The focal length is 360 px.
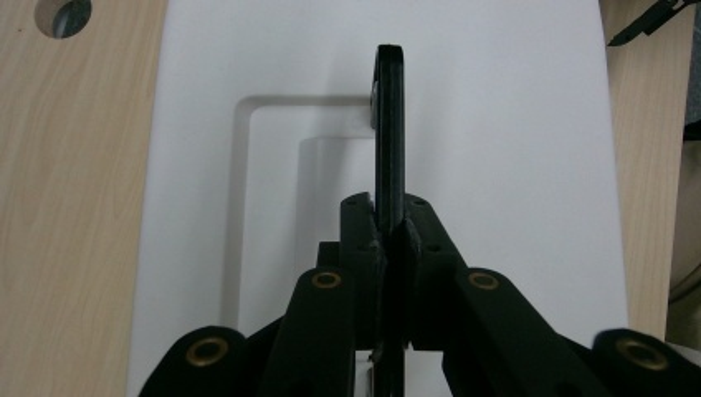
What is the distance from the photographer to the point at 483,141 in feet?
0.43

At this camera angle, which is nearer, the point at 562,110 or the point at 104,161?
the point at 562,110

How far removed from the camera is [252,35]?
13.9 centimetres

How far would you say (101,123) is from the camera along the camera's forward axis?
29.1 centimetres

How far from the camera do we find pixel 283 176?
13.4 centimetres

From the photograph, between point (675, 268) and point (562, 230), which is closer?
point (562, 230)

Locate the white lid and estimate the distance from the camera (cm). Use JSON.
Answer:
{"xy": [496, 166], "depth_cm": 12.9}

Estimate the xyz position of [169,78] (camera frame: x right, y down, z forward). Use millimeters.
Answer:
(-70, -47, 138)

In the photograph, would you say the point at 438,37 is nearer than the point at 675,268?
Yes

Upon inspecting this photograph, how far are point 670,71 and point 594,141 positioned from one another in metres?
0.24

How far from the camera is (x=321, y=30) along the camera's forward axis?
0.456 ft

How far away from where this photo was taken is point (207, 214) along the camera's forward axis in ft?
0.42

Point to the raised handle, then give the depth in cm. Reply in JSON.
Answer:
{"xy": [391, 124], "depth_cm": 9.3}

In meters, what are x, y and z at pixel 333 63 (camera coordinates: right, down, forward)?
(-0.007, -0.051, 0.136)

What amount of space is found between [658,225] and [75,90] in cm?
47.4

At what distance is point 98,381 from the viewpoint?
0.875 ft

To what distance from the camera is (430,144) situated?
0.442ft

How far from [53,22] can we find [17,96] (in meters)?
0.07

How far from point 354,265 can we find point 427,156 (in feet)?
0.23
